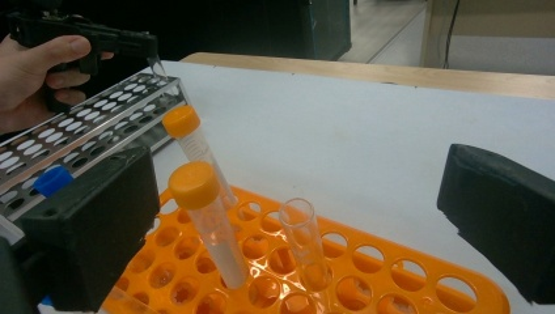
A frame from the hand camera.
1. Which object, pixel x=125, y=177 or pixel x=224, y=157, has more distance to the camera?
pixel x=224, y=157
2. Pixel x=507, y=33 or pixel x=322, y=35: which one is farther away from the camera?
pixel x=322, y=35
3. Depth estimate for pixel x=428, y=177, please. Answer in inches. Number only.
10.3
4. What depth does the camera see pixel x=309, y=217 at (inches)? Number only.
4.8
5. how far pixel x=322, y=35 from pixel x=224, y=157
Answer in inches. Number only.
64.4
